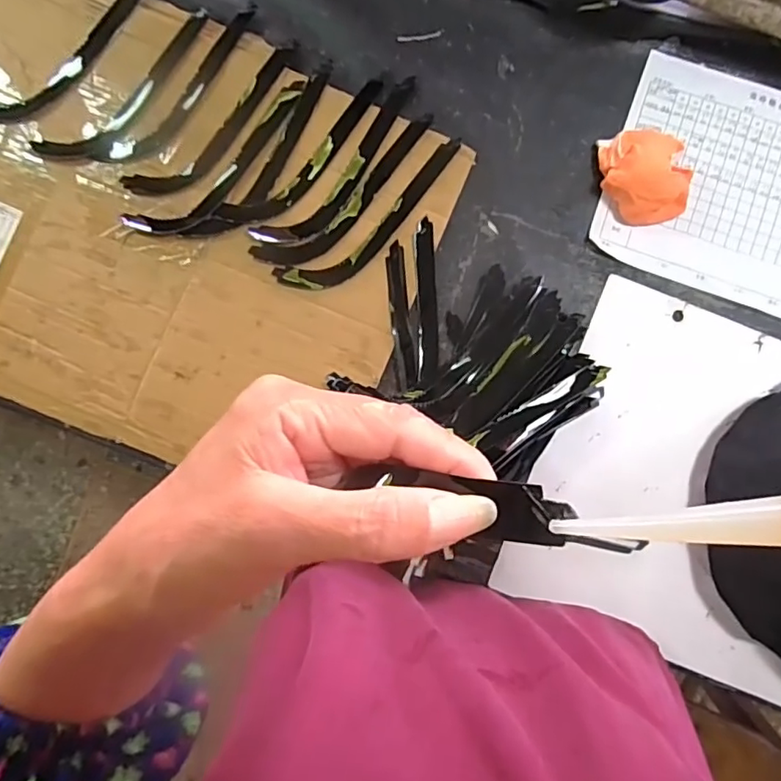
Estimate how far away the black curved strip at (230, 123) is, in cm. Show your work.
Endpoints: (131, 193), (296, 53)
Actual span ≈ 20.9 cm
Span in pixels = √((296 - 131)² + (193 - 53)²) = 216 px
Focal length ≈ 570 px
Distance = focal length · actual span / span in pixels = 570 · 20.9 / 216 = 55.2 cm
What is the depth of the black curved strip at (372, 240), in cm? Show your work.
Endpoints: (279, 283), (461, 145)
Actual span ≈ 21.7 cm
Span in pixels = √((461 - 279)² + (283 - 145)²) = 228 px
Distance = focal length · actual span / span in pixels = 570 · 21.7 / 228 = 54.2 cm
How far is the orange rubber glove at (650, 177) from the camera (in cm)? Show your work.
Endpoints: (644, 129), (644, 226)
Actual span ≈ 9.0 cm
Span in pixels = 226 - 129 = 97 px
Distance = focal length · actual span / span in pixels = 570 · 9.0 / 97 = 52.9 cm
